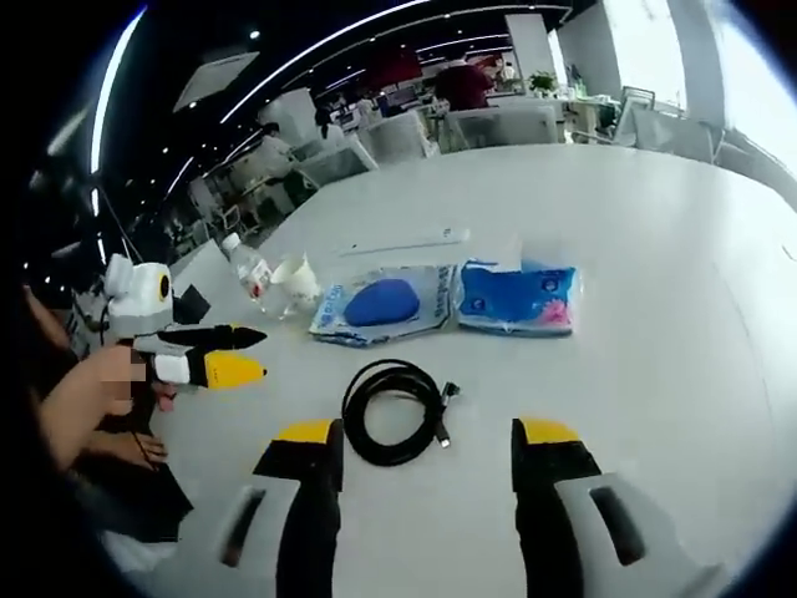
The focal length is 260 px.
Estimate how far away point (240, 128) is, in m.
2.795
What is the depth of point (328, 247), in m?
0.598
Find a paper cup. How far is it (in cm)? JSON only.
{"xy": [297, 279], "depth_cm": 38.5}
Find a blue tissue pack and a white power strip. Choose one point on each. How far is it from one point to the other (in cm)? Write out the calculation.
Blue tissue pack: at (521, 297), depth ≈ 28.4 cm
White power strip: at (406, 243), depth ≈ 49.4 cm
Offset across the image ≈ 17.6 cm
Depth offset = 49.4 - 28.4 = 21.0 cm
Total distance = sqrt(offset across the image^2 + depth offset^2) = sqrt(17.6^2 + 21.0^2) = 27.4 cm
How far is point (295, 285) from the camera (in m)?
0.389
